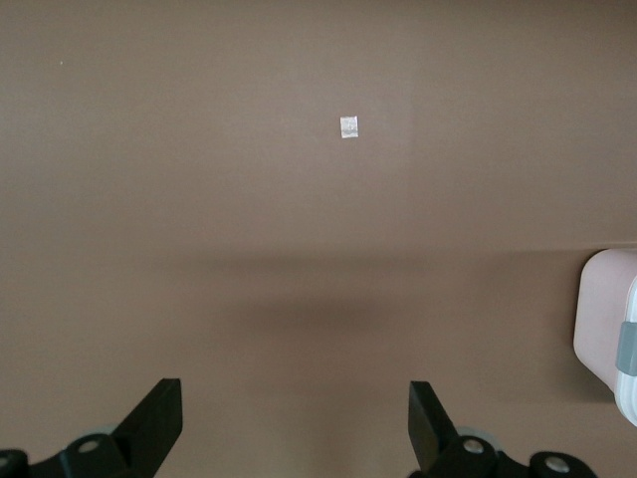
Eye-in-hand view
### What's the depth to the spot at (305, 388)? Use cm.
63.6

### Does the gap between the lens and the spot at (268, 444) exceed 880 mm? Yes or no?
no

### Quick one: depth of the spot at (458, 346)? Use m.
0.618

